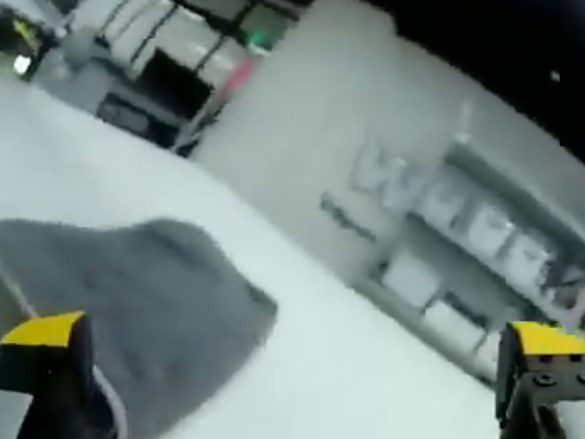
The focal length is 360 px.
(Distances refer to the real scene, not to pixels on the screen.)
Q: Can you estimate how far the spot at column 582, row 194 is from the spot at column 535, row 246? Tell me briefly.
A: About 4.0 ft apart.
Q: Depth of the spot at column 481, row 355 from the viewer? Tell me briefly.
A: About 7.3 ft from the camera.
Q: Quick one: depth of the spot at column 542, row 157? Tell me briefly.
A: Depth: 8.4 ft.
Q: In terms of distance from the camera, by what margin does the spot at column 227, row 34 exceed the spot at column 449, row 380? Tell me briefly.
A: The spot at column 227, row 34 is farther by 9.6 ft.
Q: How far is the spot at column 310, row 175 from me, looking through this camera? Tell me briefly.
A: I'd say 9.6 ft.
Q: Is the spot at column 582, row 194 further back in the scene than the spot at column 535, row 246? Reply YES or NO.
A: YES.
Q: distance from the spot at column 449, row 380 to the spot at column 310, row 175? Tell me briefly.
A: My estimate is 7.4 ft.
